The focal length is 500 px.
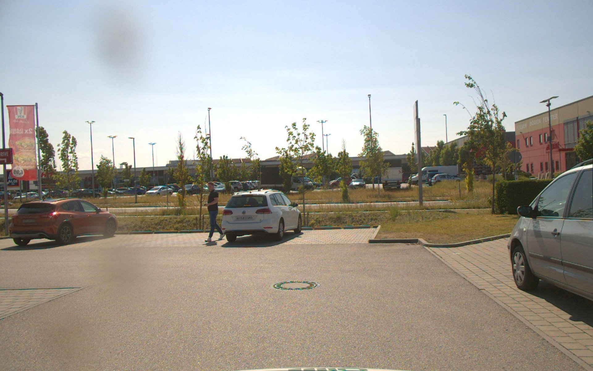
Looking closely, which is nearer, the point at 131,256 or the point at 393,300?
the point at 393,300

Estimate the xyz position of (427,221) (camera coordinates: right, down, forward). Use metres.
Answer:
(4.82, 1.40, 19.05)

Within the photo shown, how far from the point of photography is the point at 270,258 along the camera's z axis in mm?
10823

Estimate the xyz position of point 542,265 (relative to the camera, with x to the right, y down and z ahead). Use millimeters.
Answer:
(3178, 1041, 6585)

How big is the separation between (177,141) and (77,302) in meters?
27.8

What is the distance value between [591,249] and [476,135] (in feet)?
57.8

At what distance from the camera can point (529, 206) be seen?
658 cm

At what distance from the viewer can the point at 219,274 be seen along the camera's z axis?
8.90 metres

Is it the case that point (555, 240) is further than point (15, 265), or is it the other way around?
point (15, 265)

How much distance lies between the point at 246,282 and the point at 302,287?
102cm

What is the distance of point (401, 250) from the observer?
37.6 feet

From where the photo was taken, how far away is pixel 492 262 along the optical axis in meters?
9.33

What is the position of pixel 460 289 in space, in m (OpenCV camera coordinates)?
(2.29, 1.48, 7.20)

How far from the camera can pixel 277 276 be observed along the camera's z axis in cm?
851

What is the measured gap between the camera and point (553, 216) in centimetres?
632

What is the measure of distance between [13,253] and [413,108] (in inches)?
946

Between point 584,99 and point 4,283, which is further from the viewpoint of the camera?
point 584,99

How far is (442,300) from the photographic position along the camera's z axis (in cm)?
655

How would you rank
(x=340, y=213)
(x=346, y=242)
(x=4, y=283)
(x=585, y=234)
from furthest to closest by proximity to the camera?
(x=340, y=213), (x=346, y=242), (x=4, y=283), (x=585, y=234)

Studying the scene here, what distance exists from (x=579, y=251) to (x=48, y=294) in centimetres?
728

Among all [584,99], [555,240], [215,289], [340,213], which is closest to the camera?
[555,240]

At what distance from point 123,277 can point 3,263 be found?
4813mm

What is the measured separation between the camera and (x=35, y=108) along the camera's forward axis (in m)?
27.7
